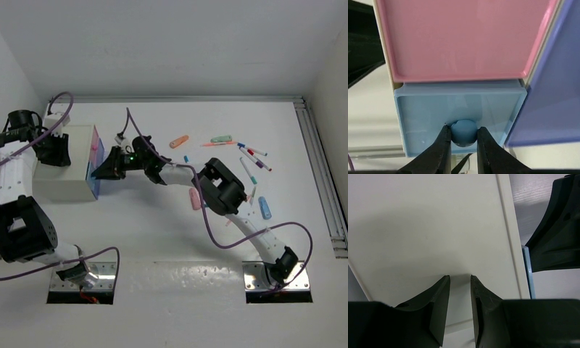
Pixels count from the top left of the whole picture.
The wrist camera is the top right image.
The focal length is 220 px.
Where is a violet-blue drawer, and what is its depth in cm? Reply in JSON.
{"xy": [576, 73], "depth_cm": 12.9}
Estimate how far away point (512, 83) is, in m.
0.129
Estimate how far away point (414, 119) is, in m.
0.135
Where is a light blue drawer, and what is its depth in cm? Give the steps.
Pixel: (421, 124)
Opposite edges: (399, 120), (516, 116)
Size in pixels = sqrt((516 - 399)^2 + (120 - 116)^2) = 117 px
True size: about 7.5 cm
Depth = focal length * true size / size in pixels = 220 * 7.5 / 117 = 14.1 cm
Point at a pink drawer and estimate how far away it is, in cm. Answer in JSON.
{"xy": [465, 18], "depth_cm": 9.4}
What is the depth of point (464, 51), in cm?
10.7
